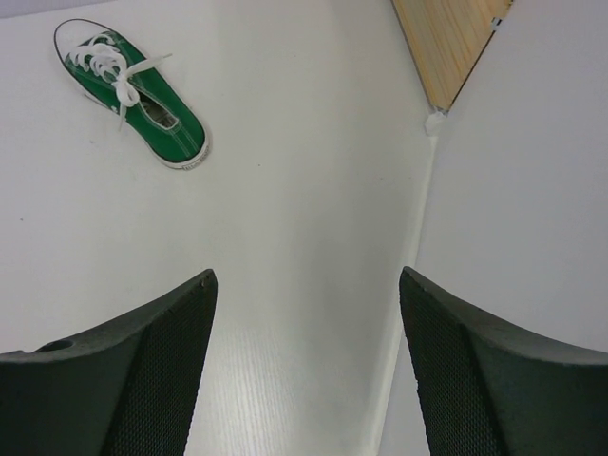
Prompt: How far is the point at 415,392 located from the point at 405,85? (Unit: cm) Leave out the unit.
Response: 37.4

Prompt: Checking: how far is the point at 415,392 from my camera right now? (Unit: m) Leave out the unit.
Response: 0.381

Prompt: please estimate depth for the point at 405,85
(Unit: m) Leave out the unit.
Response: 0.489

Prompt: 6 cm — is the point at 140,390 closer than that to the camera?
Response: No

